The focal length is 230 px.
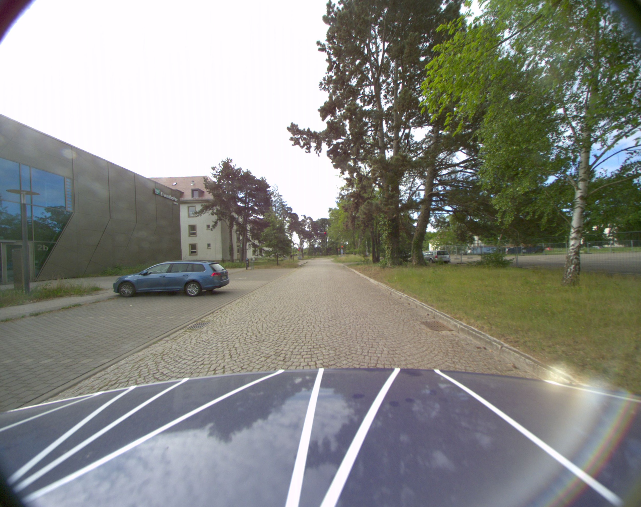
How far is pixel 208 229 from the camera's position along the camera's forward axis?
135 feet

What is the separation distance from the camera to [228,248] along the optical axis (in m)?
43.8

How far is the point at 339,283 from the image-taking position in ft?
40.6

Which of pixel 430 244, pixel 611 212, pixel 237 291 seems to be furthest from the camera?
pixel 430 244

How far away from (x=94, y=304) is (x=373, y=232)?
2324 centimetres

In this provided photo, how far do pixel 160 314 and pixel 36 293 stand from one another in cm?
664

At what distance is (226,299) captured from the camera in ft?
30.8

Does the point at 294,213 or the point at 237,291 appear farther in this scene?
the point at 294,213

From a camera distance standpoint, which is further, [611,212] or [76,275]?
[76,275]

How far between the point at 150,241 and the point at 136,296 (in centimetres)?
1862

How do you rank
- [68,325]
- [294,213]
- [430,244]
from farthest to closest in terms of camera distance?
1. [294,213]
2. [430,244]
3. [68,325]

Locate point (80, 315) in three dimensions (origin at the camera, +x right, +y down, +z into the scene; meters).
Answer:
(-7.52, 1.85, 7.02)

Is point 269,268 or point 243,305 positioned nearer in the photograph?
point 243,305

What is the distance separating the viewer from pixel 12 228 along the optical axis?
28571mm

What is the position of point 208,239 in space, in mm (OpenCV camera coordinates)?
(-20759, -3021, 41117)

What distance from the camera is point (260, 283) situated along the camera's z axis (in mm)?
14366

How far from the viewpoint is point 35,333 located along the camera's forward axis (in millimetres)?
5411

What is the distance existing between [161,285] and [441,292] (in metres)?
10.4

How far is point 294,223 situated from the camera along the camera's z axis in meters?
77.1

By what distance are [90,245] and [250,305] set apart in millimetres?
18948

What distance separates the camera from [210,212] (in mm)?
41045

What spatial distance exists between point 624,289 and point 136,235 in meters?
30.8

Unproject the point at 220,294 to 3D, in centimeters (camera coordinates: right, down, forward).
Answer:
(-470, 181, 1048)
